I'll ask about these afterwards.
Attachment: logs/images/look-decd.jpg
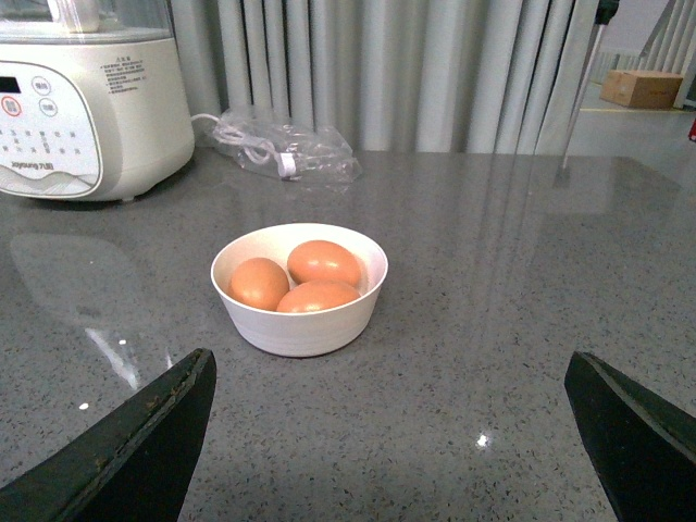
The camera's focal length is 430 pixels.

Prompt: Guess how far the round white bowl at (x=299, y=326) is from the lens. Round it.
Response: In this image, the depth of the round white bowl at (x=299, y=326) is roughly 25 cm.

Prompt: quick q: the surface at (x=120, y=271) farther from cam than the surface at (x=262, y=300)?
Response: Yep.

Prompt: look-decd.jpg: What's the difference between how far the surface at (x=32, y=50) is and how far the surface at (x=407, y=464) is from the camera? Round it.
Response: Along the optical axis, the surface at (x=32, y=50) lies beyond the surface at (x=407, y=464) by 17 cm.

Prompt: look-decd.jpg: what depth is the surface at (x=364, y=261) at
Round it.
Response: The estimated depth of the surface at (x=364, y=261) from the camera is 33 cm.

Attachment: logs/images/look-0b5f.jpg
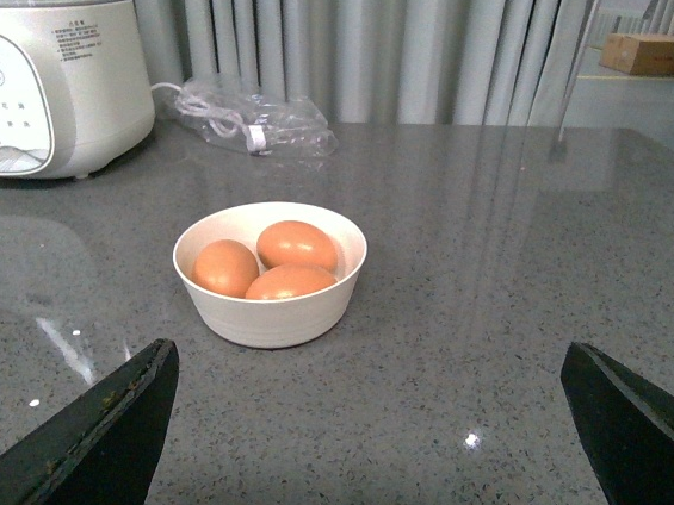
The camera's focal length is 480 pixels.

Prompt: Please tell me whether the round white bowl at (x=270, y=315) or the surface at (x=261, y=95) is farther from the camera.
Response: Of the round white bowl at (x=270, y=315) and the surface at (x=261, y=95), the more distant from the viewpoint is the surface at (x=261, y=95).

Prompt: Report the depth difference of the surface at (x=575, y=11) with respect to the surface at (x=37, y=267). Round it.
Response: Compared with the surface at (x=37, y=267), the surface at (x=575, y=11) is farther from the lens by 28 cm.

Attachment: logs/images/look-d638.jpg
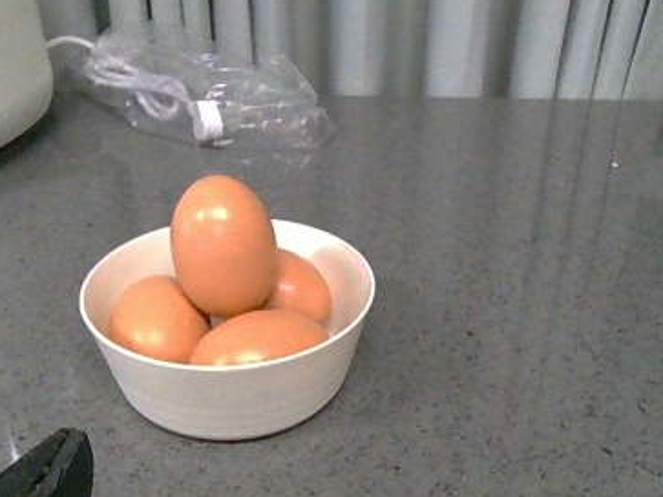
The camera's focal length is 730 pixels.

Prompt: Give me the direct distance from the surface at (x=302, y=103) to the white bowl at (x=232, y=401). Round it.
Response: The estimated distance from the white bowl at (x=232, y=401) to the surface at (x=302, y=103) is 38 cm.

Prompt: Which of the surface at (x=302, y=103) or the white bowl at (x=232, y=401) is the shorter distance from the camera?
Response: Looking at the surface at (x=302, y=103) and the white bowl at (x=232, y=401), what sits nearer the lens is the white bowl at (x=232, y=401).

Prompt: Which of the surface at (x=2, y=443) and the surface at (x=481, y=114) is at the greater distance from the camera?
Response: Between the surface at (x=2, y=443) and the surface at (x=481, y=114), the greater distance from the camera belongs to the surface at (x=481, y=114).

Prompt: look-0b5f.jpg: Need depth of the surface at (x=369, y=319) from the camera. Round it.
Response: Seen from the camera, the surface at (x=369, y=319) lies at a depth of 31 cm.

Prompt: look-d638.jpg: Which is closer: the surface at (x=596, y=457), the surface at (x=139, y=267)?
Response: Comparing how far the surface at (x=596, y=457) and the surface at (x=139, y=267) are from the camera, the nearer is the surface at (x=596, y=457).

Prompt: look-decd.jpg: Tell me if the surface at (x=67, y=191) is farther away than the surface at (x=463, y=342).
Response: Yep.

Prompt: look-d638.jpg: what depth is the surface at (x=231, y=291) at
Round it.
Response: The camera is separated from the surface at (x=231, y=291) by 28 cm.

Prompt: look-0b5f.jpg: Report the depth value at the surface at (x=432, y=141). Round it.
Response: Seen from the camera, the surface at (x=432, y=141) lies at a depth of 64 cm.

